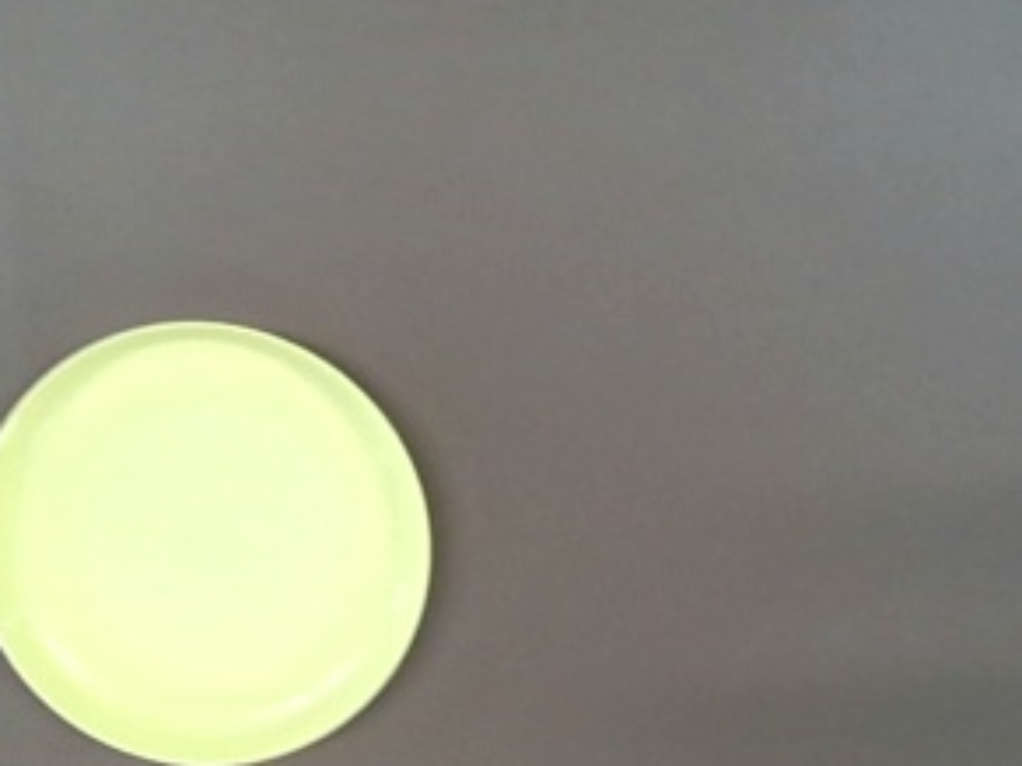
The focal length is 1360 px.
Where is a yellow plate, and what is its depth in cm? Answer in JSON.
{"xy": [201, 529], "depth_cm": 56.1}
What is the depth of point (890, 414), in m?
0.550
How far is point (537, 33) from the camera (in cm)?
51.9
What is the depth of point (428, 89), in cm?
52.4
